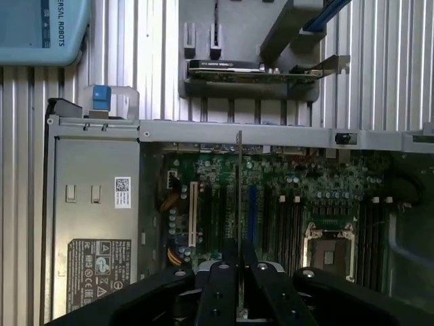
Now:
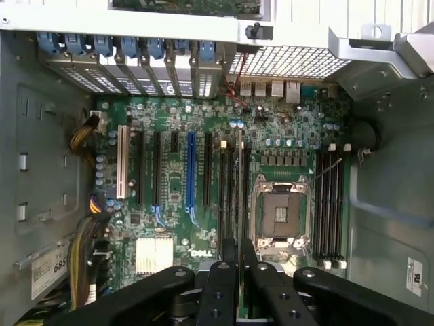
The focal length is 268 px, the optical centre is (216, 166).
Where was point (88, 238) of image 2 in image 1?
hidden
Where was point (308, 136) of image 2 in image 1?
[353, 187]
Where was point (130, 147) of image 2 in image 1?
[198, 199]
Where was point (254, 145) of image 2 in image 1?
[306, 196]
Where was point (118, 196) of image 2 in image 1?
[190, 245]
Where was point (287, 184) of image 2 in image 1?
[335, 231]
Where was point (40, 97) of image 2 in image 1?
[148, 177]
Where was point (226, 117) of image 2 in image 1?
[282, 172]
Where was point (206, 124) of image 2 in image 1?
[264, 178]
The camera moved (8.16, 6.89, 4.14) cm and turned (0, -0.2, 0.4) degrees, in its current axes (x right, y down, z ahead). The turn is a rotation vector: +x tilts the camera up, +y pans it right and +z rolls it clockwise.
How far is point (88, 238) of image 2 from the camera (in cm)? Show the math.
In image 1: hidden, so can't triangulate
Depth ≈ 24.6 cm
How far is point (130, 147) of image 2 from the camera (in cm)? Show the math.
In image 1: (198, 199)
Lens distortion: small
Without the rotation = (198, 199) rotated by (0, 0.2, -0.4) degrees = (199, 199)
Shift in x = 199 − 130 = 69 px
Pixels from centre = 199 − 216 = -17 px
Depth = (focal length × move right − pixels from centre × move ahead) ÷ shift = (268 × 8.16 − (-17) × 4.14) ÷ 69 = (2186.88 − (-70.38)) ÷ 69 = 2257.26 ÷ 69 = 32.7 cm
